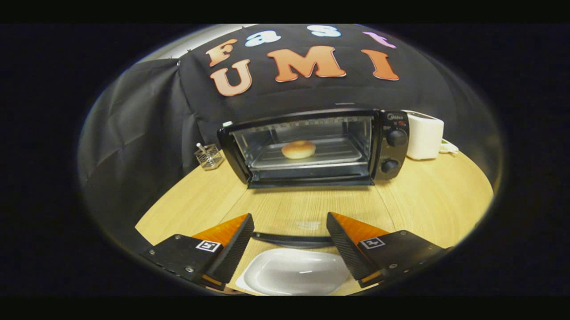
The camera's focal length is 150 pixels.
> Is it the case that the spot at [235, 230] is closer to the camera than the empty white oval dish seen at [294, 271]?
Yes
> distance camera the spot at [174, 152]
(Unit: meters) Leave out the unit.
0.865
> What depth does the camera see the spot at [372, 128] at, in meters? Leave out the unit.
0.215
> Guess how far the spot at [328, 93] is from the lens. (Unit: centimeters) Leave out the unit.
64.0
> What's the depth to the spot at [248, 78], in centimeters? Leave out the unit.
65.5
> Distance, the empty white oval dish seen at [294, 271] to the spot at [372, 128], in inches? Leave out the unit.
11.2
